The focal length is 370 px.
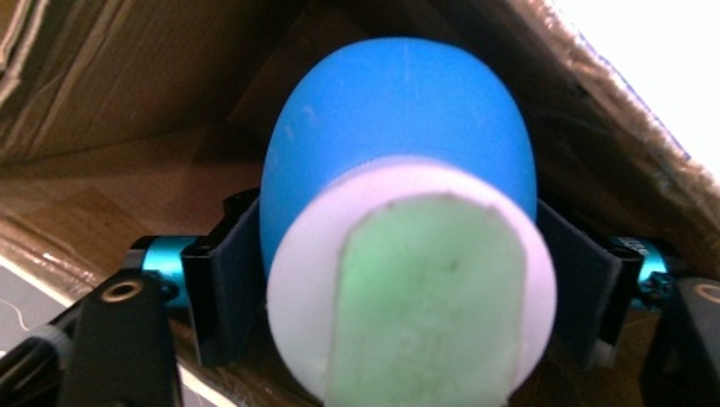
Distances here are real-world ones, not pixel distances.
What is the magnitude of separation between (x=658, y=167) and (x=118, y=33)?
11.3cm

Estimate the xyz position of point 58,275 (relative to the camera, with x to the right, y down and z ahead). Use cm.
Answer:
(-5.2, 1.2, 6.3)

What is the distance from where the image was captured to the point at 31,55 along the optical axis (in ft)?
0.210

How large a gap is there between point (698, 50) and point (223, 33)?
0.843ft

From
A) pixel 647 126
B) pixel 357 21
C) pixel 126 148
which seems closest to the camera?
pixel 647 126

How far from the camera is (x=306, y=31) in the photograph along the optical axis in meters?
0.209

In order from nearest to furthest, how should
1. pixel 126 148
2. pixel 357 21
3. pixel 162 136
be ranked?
pixel 126 148 < pixel 162 136 < pixel 357 21

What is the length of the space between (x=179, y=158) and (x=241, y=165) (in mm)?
41

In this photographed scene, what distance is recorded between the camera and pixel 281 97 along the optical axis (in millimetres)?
219

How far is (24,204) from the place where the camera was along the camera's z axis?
7.6 centimetres

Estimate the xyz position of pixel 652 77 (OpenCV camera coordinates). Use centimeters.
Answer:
(17.2, -7.4, 21.4)

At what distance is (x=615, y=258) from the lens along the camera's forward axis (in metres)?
0.069

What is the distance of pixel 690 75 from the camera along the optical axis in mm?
214

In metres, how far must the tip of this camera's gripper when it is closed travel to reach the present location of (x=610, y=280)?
0.059

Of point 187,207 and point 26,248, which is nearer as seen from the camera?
point 26,248

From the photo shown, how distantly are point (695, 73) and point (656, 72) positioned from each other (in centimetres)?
2.2

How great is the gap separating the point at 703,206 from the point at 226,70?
16.7cm

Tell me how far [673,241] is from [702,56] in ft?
0.695

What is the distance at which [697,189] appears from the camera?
6.5 centimetres

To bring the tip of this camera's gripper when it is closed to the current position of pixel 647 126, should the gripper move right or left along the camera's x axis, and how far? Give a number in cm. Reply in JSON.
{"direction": "right", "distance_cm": 3.9}

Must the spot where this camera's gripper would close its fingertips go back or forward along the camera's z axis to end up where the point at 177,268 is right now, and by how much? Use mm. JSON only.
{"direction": "back", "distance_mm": 43}

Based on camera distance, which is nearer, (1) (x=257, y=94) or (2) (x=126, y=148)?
(2) (x=126, y=148)

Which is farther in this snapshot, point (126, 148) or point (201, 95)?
point (201, 95)

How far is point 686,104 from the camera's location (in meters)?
0.218

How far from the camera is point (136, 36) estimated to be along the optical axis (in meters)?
0.088

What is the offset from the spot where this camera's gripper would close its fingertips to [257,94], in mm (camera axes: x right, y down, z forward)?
(-70, -72, 104)

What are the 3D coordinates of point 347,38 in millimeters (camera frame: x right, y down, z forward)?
(-7, -94, 209)
